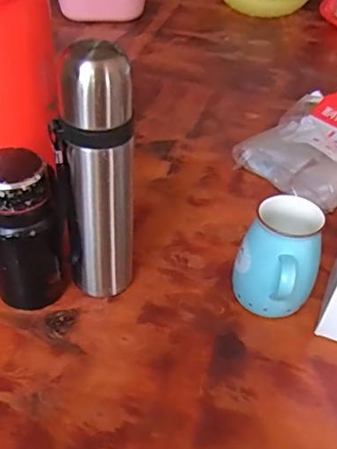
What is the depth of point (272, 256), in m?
0.48
